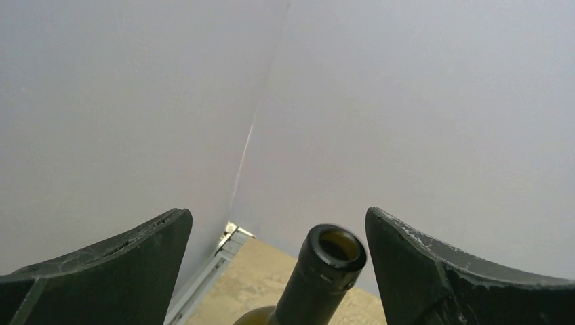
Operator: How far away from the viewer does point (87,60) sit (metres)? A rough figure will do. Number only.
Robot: 0.16
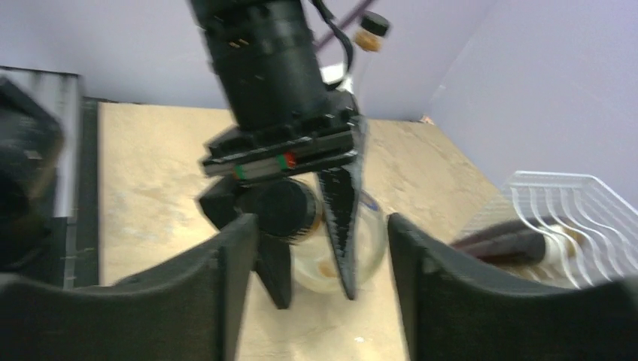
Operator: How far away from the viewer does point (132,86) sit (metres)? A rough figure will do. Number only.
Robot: 0.51
